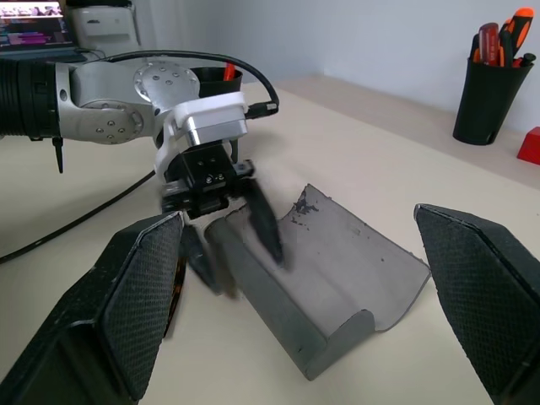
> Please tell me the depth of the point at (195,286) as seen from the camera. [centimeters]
27.0
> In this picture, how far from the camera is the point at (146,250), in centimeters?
7.5
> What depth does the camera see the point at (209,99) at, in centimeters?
23.2
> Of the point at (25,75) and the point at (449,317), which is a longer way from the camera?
point at (25,75)
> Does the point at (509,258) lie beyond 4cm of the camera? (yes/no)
yes
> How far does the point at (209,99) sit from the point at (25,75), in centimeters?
14.3
